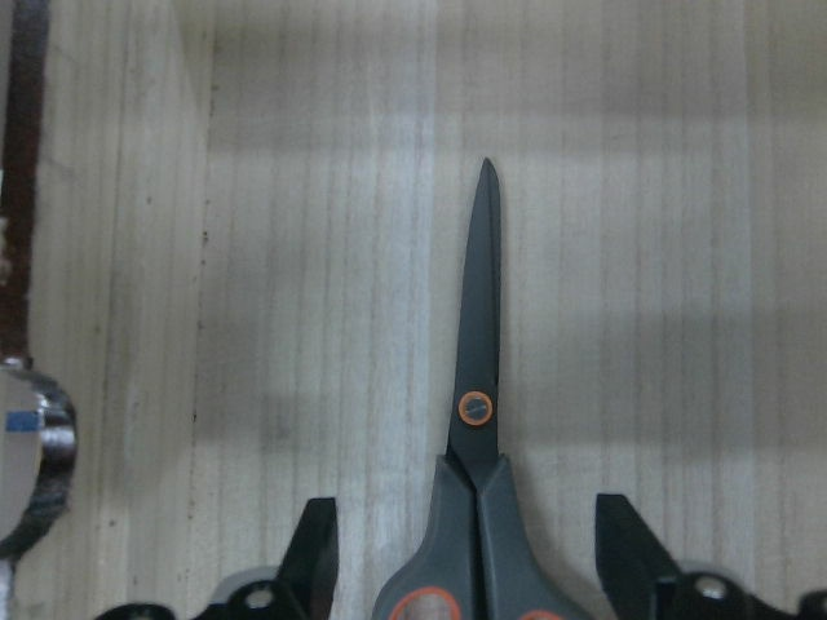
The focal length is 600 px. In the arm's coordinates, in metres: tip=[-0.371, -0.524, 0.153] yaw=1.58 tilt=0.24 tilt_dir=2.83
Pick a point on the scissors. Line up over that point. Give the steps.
Scissors: at (474, 561)
Where the gripper would land: (452, 508)
Gap right in the image ≈ 0.007 m
Gap up in the image ≈ -0.016 m
Image right, in the arm's axes = (cos(yaw), sin(yaw)) = (cos(1.58), sin(1.58)) = (-0.009, 1.000)
Image up, in the arm's axes = (-sin(yaw), cos(yaw)) = (-1.000, -0.009)
Move = gap right × image right + gap up × image up = 0.007 × (-0.009, 1.000) + (-0.016) × (-1.000, -0.009) = (0.016, 0.007) m
New position = tip + move = (-0.371, -0.524) + (0.016, 0.007) = (-0.355, -0.517) m
Distance to move = √(0.016² + 0.007²) = 0.017 m
Lined up to begin with (within 0.02 m)? 0.017 < 0.02, so yes
